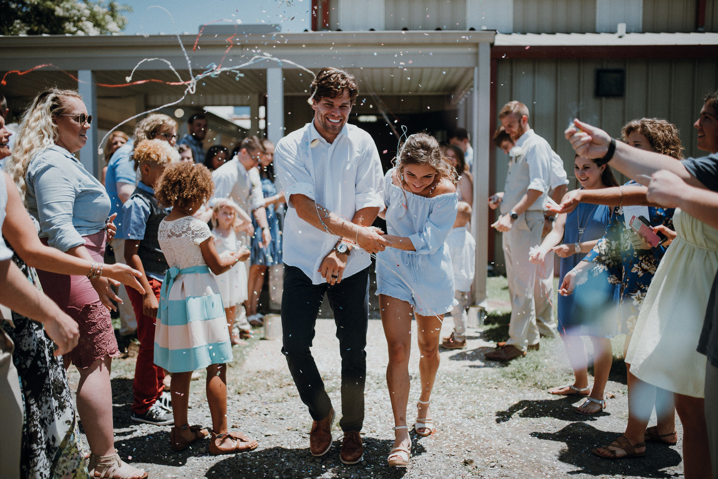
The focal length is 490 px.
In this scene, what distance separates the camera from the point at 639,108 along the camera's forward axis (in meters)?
7.71

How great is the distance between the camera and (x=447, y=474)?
2.36 m

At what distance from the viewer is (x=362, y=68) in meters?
5.87

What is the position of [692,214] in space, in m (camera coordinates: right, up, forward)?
(1.05, 0.08, 1.56)

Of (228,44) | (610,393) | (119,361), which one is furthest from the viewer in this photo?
(228,44)

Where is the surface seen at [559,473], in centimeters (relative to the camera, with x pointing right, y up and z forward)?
(95, -111, 234)

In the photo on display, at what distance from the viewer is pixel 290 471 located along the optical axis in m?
2.41

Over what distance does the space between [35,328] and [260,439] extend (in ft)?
4.76

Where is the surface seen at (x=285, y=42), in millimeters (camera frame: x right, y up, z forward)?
(-837, 2238, 5602)

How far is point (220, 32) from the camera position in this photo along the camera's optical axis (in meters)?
5.57

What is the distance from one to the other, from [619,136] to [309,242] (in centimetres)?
672

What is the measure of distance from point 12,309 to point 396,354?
5.51 ft

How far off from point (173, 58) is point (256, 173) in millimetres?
2064

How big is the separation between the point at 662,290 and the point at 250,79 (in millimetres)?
6932

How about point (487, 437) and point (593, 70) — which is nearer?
point (487, 437)

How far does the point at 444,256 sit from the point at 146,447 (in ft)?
6.25

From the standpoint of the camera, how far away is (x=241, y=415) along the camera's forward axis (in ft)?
10.0

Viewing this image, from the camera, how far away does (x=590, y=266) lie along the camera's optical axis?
114 inches

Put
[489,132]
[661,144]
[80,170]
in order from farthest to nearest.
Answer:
[489,132] → [661,144] → [80,170]

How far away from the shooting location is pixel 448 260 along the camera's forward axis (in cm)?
274

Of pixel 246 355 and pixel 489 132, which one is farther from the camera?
pixel 489 132

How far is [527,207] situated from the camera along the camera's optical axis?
3994mm

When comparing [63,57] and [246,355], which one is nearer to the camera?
[246,355]
